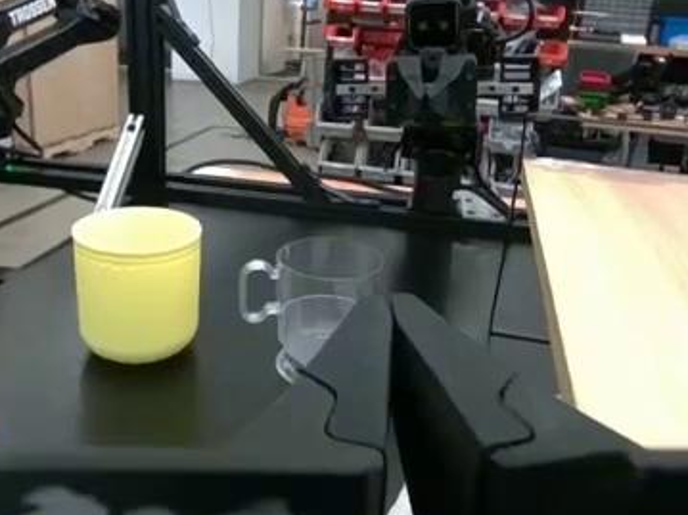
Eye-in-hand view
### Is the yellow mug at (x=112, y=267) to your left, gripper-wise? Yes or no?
yes

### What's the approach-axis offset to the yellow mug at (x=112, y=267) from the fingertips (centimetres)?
It's 26.3 cm.

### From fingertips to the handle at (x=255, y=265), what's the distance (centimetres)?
That's about 31.5 cm.

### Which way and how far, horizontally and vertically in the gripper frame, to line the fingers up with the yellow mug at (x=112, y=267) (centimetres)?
Move 14.9 cm to the left and 11.7 cm down.

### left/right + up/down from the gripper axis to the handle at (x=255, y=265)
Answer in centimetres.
To line the gripper up with the handle at (x=255, y=265) in its own frame, it should move 5.9 cm to the left and 12.5 cm down.

